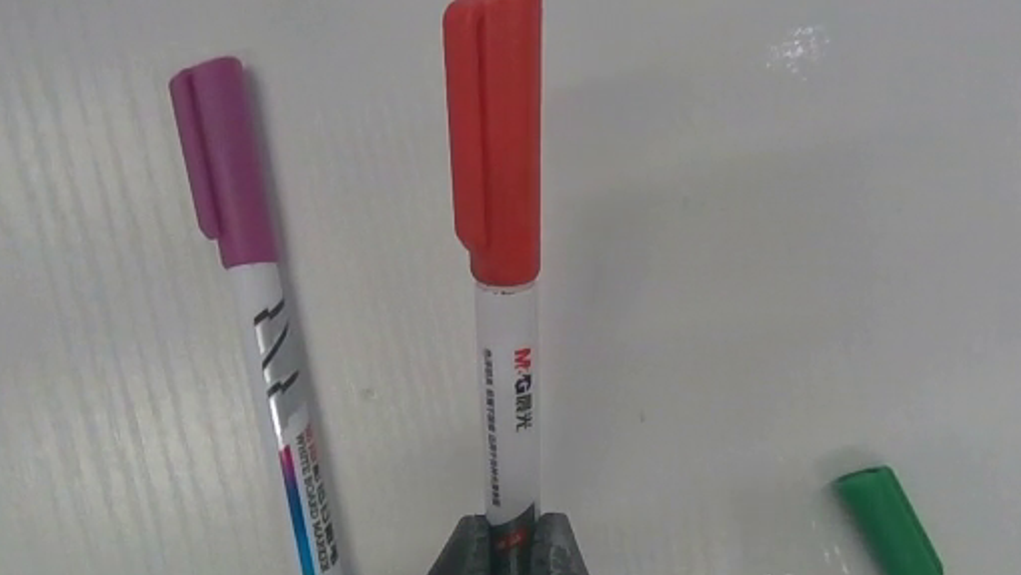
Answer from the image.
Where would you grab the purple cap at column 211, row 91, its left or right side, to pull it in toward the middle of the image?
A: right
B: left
A

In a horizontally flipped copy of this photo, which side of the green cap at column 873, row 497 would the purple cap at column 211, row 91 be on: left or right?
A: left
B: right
B

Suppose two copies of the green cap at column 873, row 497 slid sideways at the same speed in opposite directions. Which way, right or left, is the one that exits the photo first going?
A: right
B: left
A

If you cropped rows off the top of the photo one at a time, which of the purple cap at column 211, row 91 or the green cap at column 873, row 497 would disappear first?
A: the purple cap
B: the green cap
A

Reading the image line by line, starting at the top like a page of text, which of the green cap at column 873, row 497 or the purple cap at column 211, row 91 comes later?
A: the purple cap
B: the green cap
B

